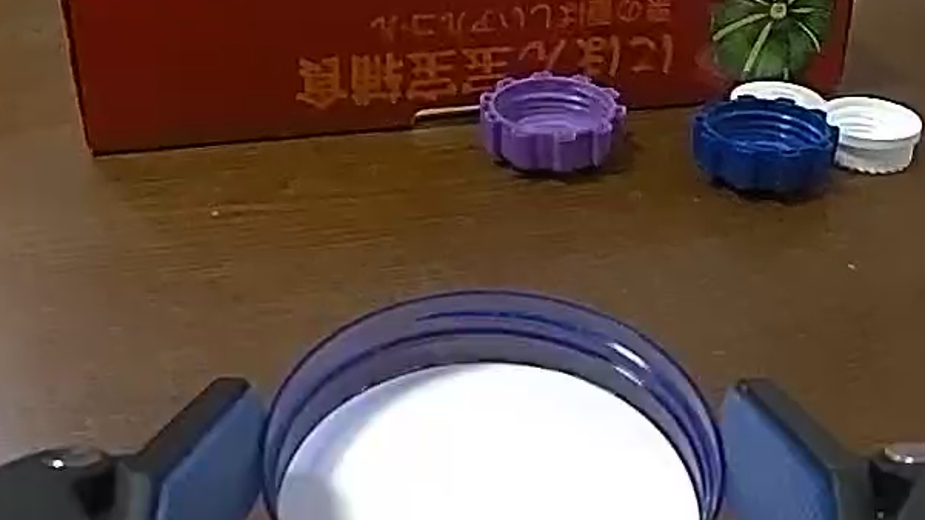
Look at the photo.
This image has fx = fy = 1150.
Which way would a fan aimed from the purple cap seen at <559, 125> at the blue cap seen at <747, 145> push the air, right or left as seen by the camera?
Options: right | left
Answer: right
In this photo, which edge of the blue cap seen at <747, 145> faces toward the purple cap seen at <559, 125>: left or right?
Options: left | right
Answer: left
